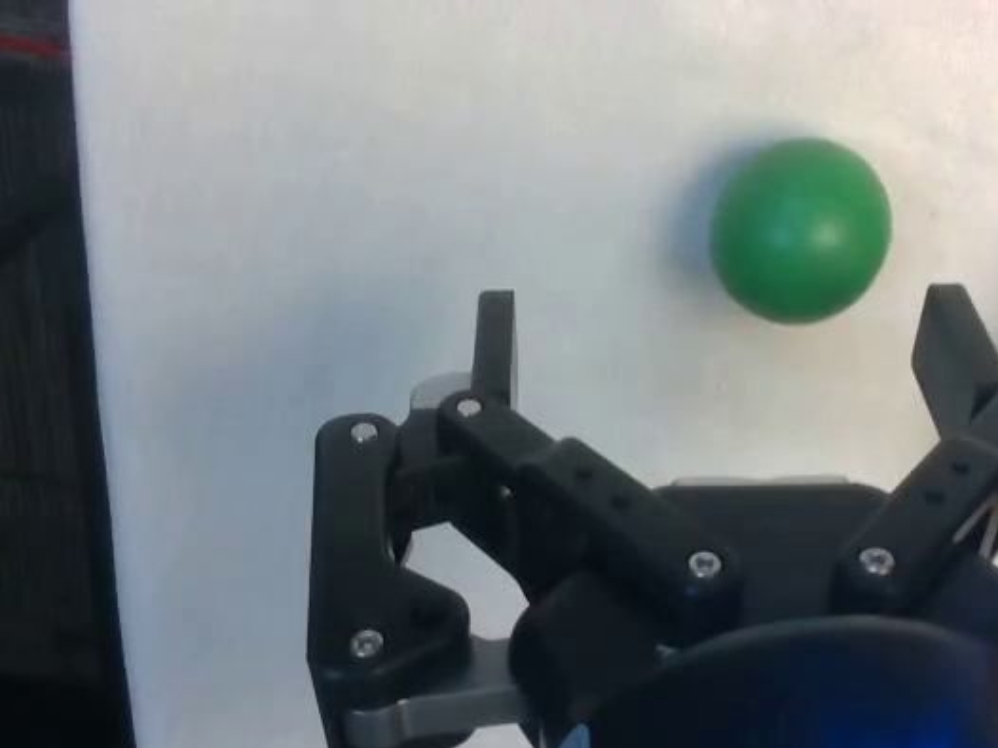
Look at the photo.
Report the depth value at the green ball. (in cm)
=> 26.1
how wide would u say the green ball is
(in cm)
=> 4.1
